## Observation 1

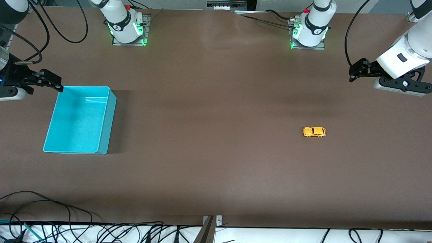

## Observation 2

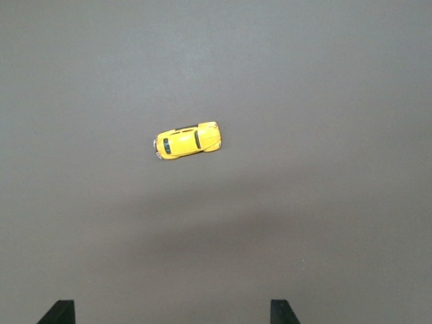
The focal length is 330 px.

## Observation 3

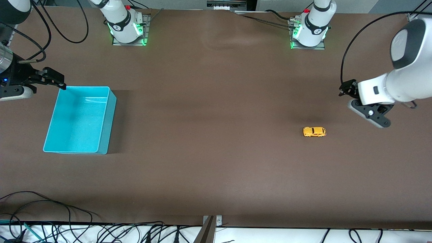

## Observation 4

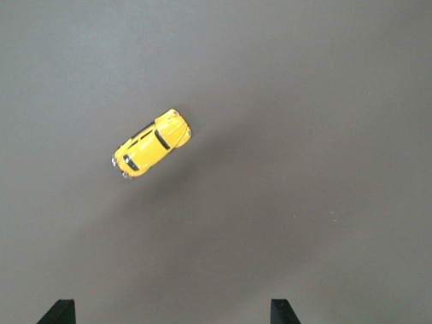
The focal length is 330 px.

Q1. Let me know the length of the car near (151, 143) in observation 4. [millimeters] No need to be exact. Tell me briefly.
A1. Roughly 109 mm.

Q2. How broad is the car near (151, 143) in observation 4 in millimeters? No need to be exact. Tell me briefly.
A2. 44 mm, roughly.

